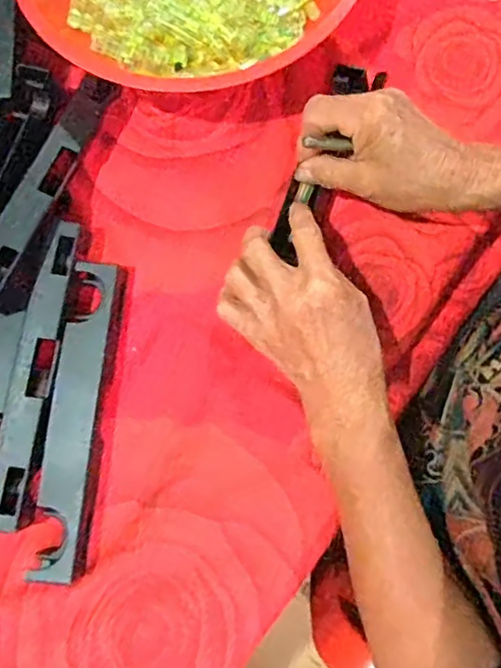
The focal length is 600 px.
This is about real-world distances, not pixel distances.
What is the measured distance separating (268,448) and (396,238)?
16.9 cm

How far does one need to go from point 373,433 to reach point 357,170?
0.157 m

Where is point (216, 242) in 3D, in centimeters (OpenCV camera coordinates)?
(-2.3, -6.8, 42.9)

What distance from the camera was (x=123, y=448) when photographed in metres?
0.416

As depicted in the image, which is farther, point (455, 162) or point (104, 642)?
point (104, 642)

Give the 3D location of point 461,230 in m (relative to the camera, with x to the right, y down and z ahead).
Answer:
(0.152, -0.075, 0.413)

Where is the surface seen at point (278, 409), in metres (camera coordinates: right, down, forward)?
(0.020, 0.047, 0.411)

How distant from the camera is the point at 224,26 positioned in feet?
1.382

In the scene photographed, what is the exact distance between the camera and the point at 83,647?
41.2 centimetres

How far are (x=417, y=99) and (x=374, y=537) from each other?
1.014 feet

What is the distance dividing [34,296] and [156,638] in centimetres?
22.5

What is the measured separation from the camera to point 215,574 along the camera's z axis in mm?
401

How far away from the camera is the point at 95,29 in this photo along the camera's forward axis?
16.92 inches

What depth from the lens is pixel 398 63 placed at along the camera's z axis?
437mm

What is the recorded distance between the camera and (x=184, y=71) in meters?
0.420

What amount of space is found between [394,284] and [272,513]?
171mm

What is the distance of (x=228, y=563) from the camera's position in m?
0.400

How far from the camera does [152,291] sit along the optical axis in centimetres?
42.8

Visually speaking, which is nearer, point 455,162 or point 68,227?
point 455,162

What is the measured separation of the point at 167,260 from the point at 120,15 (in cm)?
18.9
